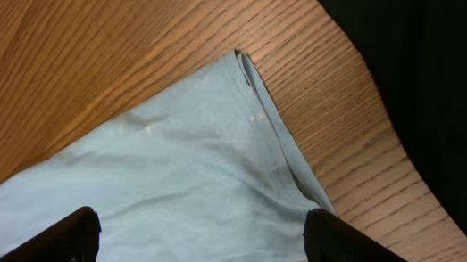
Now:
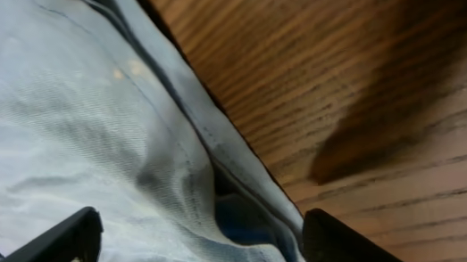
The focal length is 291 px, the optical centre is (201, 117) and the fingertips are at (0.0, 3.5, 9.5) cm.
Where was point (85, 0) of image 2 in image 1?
[251, 88]
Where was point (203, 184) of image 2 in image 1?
[285, 173]
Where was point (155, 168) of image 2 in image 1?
[258, 166]
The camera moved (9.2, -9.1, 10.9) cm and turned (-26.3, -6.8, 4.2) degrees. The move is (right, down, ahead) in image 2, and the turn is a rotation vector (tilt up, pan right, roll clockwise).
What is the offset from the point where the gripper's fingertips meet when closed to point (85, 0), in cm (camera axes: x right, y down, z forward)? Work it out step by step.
In image 1: (251, 88)
Lens distortion: small
Without the rotation = (251, 88) rotated by (26.3, 6.8, -4.2) degrees = (292, -75)
Shift in x = 292 - 85 = 207 px
Pixels from centre = 292 - 201 = 91 px
Depth = (focal length * move right - pixels from centre * move ahead) / shift = (291 * 9.2 - 91 * 10.9) / 207 = (2677.2 - 991.9) / 207 = 1685.3 / 207 = 8.1 cm
Right of the camera = (x - centre x) * depth / focal length = (85 - 201) * 8.1 / 291 = -3.2 cm
Down from the camera = (y - centre y) * depth / focal length = (0 - 117) * 8.1 / 291 = -3.3 cm
Offset = (right, down, depth) - fingertips = (-3.2, -3.3, 8.1) - (0.0, 3.5, 9.5) = (-3.2, -6.8, -1.4) cm
Would closing now pinch that exact spot? no
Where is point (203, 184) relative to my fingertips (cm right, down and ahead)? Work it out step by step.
In image 1: (285, 173)
Lens distortion: small
Without the rotation = (285, 173) rotated by (26.3, 6.8, -4.2) degrees = (326, 28)
Shift in y = 28 - 184 = -156 px
Pixels from centre = 28 - 117 = -89 px
Depth = (focal length * move down - pixels from centre * move ahead) / shift = (291 * (-9.1) - (-89) * 10.9) / (-156) = (-2648.1 - (-970.1)) / (-156) = -1678 / (-156) = 10.8 cm
Right of the camera = (x - centre x) * depth / focal length = (203 - 201) * 10.8 / 291 = 0.1 cm
Down from the camera = (y - centre y) * depth / focal length = (184 - 117) * 10.8 / 291 = 2.5 cm
Offset = (right, down, depth) - fingertips = (0.1, 2.5, 10.8) - (0.0, 3.5, 9.5) = (0.1, -1.0, 1.3) cm
Would closing now pinch that exact spot? no
